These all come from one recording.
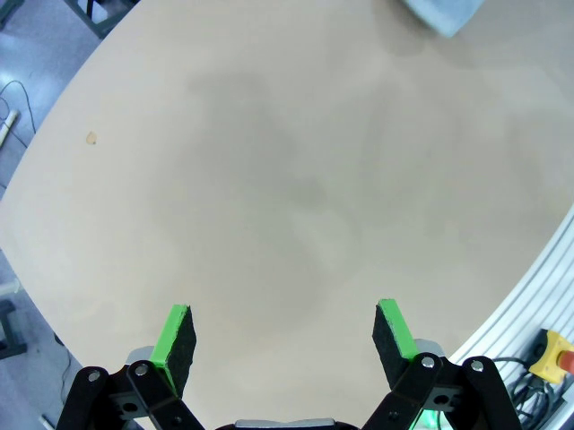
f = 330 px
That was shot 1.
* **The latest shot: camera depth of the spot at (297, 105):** 12.8 inches
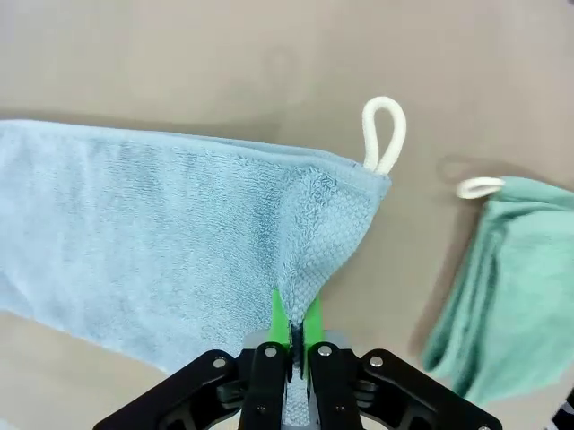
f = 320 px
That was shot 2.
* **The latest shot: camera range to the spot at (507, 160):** 7.9 inches
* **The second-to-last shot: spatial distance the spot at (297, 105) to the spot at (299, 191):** 3.6 inches
